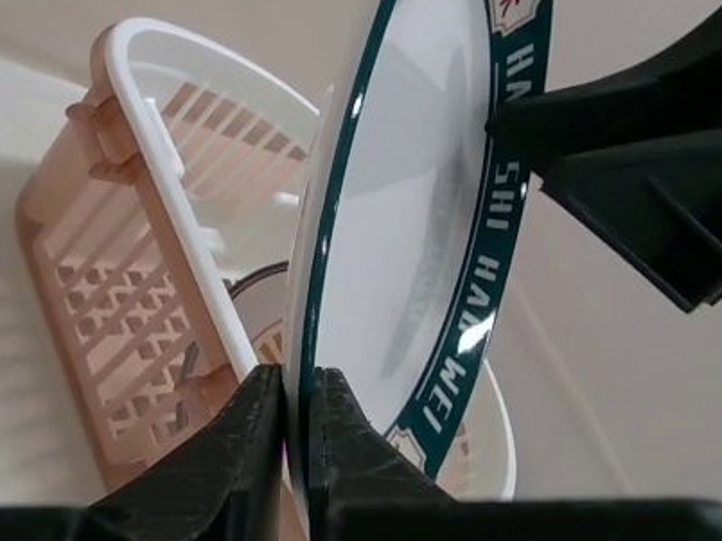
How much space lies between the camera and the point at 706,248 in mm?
247

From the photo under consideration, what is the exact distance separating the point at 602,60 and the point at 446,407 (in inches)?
28.36

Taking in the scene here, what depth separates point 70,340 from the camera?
0.445m

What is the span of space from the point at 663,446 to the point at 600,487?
3.43 inches

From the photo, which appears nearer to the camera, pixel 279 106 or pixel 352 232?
pixel 352 232

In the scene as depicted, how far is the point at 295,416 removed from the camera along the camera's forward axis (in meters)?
0.130

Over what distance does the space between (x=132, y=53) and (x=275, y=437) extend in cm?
41.3

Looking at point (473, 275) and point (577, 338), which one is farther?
point (577, 338)

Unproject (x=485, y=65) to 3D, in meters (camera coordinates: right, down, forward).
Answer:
(0.043, -0.071, 0.252)

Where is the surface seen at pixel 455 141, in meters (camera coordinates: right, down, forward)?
(0.032, -0.044, 0.246)

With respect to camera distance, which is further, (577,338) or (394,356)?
(577,338)

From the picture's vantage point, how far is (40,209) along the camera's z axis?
46.7cm

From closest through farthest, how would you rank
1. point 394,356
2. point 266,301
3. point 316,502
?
point 316,502 → point 394,356 → point 266,301

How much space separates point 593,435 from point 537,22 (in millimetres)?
686

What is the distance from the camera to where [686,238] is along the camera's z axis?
0.247m

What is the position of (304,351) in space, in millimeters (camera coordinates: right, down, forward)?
(-10, 15, 126)

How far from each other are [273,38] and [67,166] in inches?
15.49

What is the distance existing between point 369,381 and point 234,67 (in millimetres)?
410

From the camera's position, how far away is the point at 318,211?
126 millimetres

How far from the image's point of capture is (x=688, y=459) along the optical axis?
2.570 feet

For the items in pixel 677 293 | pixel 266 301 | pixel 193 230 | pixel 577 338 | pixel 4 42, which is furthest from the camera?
pixel 577 338

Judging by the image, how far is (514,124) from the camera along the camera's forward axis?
26.1 cm

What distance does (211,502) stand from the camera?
76mm
